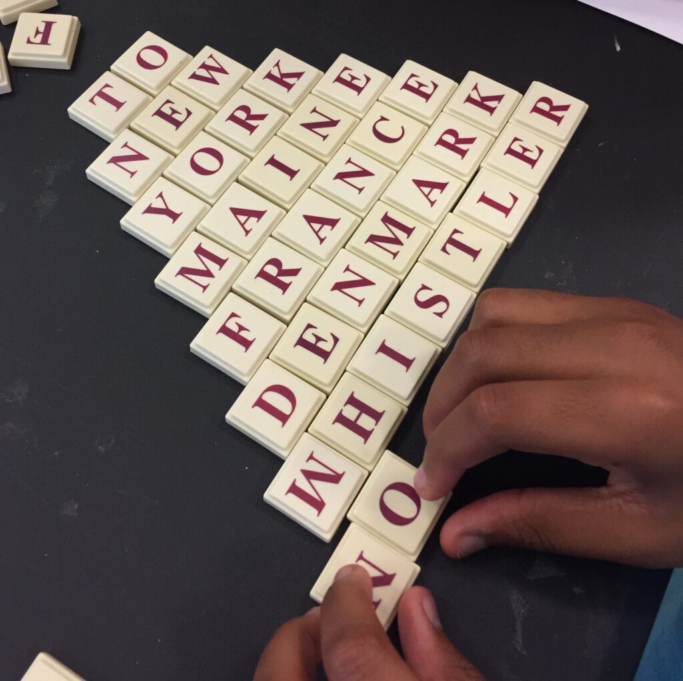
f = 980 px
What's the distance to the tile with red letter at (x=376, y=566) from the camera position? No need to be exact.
27 centimetres
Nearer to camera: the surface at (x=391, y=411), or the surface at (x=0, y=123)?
the surface at (x=391, y=411)
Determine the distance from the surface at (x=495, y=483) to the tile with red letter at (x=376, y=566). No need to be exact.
4 centimetres
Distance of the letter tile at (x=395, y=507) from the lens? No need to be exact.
27 centimetres
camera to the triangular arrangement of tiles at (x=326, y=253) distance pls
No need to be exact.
31 centimetres
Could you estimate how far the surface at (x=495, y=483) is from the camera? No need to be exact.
28 centimetres
